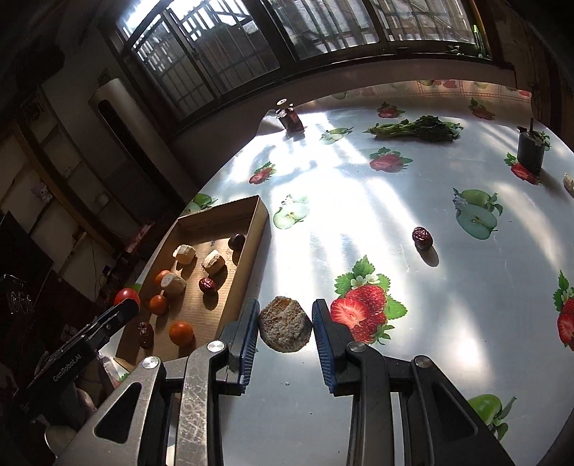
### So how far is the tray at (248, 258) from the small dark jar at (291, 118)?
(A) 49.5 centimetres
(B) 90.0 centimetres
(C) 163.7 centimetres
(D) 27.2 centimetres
A

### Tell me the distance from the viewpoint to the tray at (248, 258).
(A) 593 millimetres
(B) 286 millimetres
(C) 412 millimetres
B

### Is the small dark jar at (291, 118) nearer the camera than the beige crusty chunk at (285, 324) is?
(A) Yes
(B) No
B

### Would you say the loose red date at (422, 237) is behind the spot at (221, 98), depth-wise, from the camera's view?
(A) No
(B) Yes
A

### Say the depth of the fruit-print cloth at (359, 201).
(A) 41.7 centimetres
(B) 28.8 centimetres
B

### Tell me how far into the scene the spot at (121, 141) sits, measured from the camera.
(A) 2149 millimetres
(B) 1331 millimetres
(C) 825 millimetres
B

